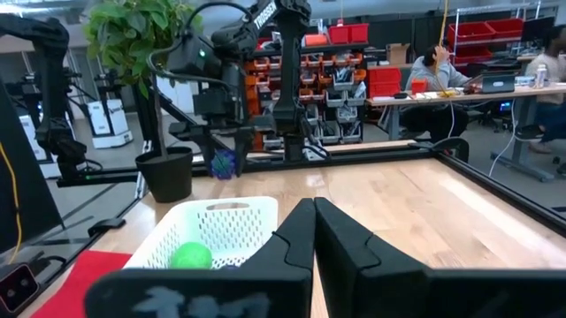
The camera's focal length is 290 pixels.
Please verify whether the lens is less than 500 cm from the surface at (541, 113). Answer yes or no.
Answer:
yes
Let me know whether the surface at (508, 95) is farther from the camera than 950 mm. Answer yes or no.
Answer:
yes
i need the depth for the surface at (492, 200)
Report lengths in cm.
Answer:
I'd say 48.8 cm.
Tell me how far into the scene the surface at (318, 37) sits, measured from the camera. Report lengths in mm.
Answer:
Close to 2008 mm.
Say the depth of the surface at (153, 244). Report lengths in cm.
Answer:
That's 31.9 cm.
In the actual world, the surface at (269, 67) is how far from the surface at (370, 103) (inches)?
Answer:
That's roughly 31.2 in.
